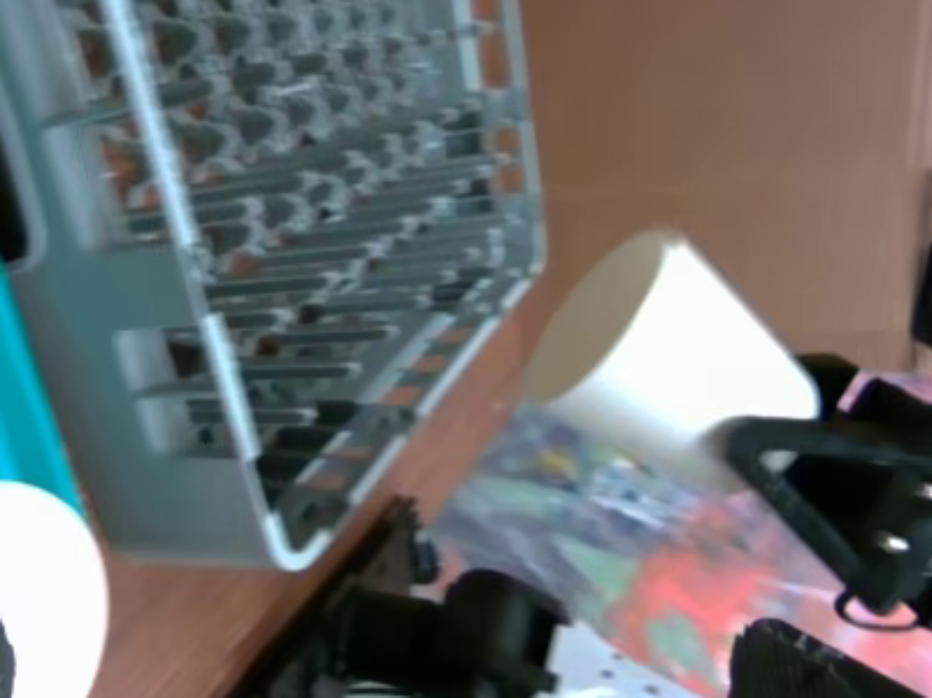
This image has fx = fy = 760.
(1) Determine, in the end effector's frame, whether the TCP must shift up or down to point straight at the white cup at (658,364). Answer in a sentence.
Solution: In the gripper's frame, the vertical direction toward the white cup at (658,364) is down.
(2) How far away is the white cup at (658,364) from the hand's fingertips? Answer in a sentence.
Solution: The distance from the fingertips to the white cup at (658,364) is 19.2 centimeters.
